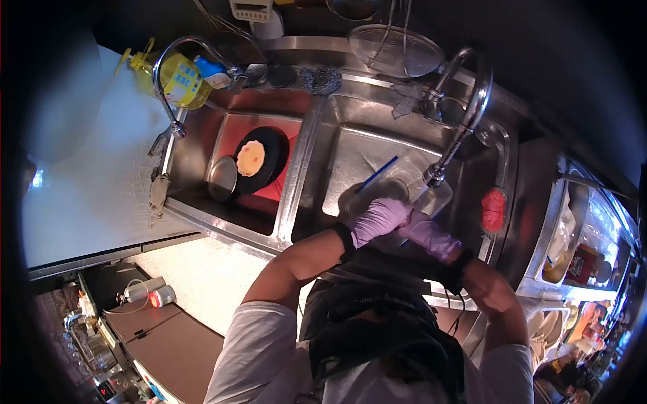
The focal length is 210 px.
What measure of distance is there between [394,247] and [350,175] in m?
0.292

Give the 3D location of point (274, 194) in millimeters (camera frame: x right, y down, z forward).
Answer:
(-227, -46, 711)

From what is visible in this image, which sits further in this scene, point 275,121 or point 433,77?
point 275,121

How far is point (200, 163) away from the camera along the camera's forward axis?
2.496 feet

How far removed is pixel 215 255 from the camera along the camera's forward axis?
139.9cm

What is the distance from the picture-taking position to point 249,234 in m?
0.527

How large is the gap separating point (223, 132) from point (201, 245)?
105.6 cm

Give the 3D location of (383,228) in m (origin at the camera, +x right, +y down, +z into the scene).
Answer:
(0.093, 0.043, 0.418)

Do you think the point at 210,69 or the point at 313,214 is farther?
the point at 313,214

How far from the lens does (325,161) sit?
0.719 meters

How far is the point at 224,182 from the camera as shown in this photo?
0.766 meters

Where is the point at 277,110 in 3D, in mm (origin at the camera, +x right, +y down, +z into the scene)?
(-248, -392, 747)

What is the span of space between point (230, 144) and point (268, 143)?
0.728ft

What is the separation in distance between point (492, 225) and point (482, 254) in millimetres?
82

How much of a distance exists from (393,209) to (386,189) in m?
0.278

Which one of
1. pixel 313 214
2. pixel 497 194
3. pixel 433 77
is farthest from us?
pixel 313 214

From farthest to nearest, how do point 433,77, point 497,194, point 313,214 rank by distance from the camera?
1. point 313,214
2. point 497,194
3. point 433,77

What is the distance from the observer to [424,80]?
1.355ft

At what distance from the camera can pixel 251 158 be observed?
758 mm

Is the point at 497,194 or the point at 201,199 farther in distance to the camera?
the point at 201,199

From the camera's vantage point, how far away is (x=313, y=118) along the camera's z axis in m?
0.494

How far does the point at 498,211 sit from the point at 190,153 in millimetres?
1127

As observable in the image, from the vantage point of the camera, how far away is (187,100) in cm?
46.7
